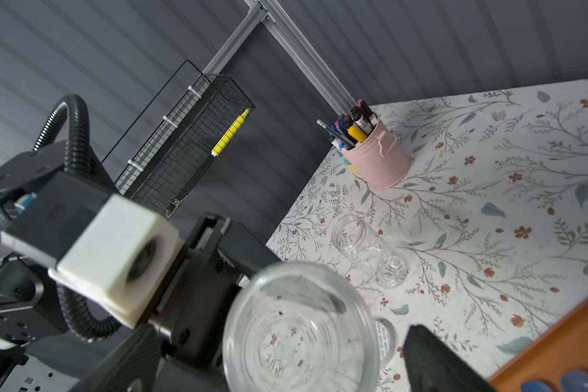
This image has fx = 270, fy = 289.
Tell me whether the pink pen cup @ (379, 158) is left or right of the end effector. Right.
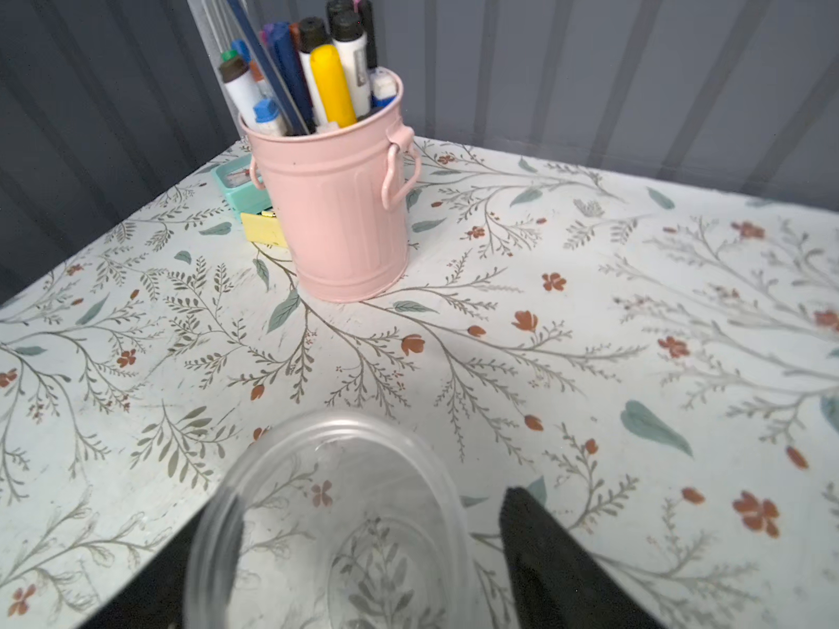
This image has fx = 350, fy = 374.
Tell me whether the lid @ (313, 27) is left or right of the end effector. Left.
